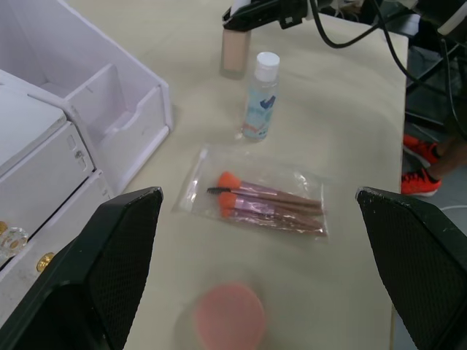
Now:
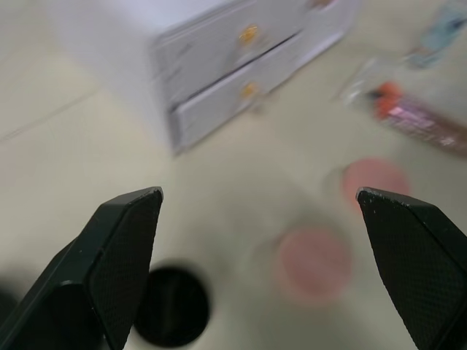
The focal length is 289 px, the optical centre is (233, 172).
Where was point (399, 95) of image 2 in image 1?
[238, 184]
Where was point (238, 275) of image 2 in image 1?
out of view
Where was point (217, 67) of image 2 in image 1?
out of view
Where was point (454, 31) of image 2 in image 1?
[267, 109]
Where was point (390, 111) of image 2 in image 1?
[234, 205]
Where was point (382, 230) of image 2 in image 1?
on the gripper
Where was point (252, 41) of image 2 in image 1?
[10, 229]
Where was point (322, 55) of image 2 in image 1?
[154, 155]
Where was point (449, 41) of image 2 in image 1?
[267, 117]
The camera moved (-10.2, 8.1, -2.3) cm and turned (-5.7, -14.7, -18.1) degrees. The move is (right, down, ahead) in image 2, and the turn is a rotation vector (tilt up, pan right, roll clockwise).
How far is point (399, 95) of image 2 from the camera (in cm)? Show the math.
Match in image 1: (238, 184)
Lens distortion: small
Without the rotation = (238, 184) rotated by (5.7, 14.7, 18.1) degrees = (313, 168)
Shift in x = 313 - 399 = -86 px
Pixels from centre = 313 - 233 = 80 px
Depth = (focal length * move right - pixels from centre * move ahead) / shift = (289 * (-10.2) - 80 * (-2.3)) / (-86) = (-2947.8 - (-184)) / (-86) = -2763.8 / (-86) = 32.1 cm
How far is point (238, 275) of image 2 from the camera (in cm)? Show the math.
Match in image 1: out of view, so can't triangulate
Estimated depth: about 21.4 cm
